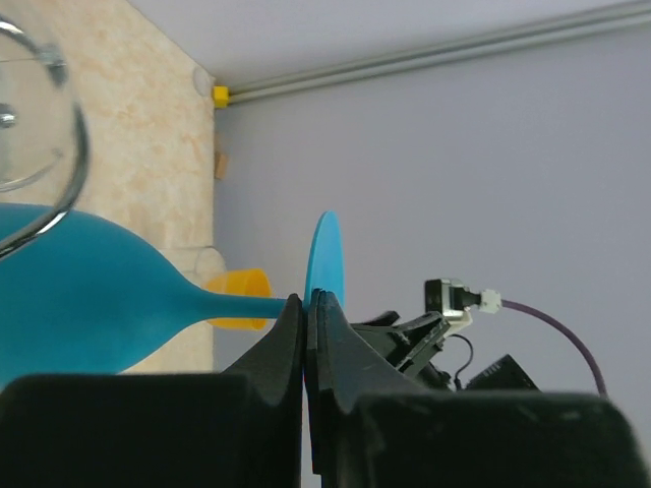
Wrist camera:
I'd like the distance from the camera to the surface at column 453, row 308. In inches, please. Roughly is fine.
About 17 in
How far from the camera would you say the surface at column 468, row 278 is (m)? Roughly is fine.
About 0.73 m
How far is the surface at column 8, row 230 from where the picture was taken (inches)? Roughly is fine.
About 6 in
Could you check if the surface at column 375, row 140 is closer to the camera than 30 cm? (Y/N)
N
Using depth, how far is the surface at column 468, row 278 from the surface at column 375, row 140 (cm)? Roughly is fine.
About 30 cm
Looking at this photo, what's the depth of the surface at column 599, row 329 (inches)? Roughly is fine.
About 26 in
